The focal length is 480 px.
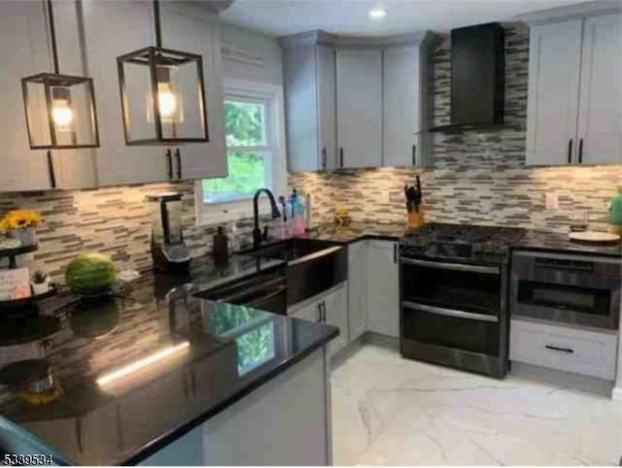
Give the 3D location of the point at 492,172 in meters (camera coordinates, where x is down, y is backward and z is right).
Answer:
(-0.50, -3.87, 1.46)

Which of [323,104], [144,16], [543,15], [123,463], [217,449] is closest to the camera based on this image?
[123,463]

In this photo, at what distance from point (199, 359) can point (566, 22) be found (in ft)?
10.3

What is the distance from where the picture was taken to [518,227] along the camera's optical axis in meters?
3.80

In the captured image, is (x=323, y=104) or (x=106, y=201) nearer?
(x=106, y=201)

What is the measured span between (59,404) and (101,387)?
0.11 meters

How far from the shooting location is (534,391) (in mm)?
3150

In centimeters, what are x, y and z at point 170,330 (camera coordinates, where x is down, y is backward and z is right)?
(36, -180, -53)

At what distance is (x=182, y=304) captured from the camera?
7.06 ft

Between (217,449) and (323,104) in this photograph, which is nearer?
(217,449)

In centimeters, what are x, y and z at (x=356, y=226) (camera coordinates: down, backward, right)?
(-6, -420, 39)

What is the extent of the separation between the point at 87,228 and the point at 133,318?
0.81m

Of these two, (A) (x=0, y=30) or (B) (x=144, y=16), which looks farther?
(B) (x=144, y=16)

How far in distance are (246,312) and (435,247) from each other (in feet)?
5.97

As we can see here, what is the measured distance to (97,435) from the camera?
3.72 feet

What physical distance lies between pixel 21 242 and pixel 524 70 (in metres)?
3.45

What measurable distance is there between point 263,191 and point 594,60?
7.66 ft

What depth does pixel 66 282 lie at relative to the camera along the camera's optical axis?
7.49 feet

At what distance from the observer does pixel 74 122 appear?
6.10 feet

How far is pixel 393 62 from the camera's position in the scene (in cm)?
386

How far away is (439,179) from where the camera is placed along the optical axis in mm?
4117

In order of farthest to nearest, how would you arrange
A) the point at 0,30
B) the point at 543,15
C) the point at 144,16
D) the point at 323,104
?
the point at 323,104 → the point at 543,15 → the point at 144,16 → the point at 0,30

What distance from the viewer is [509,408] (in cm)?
295
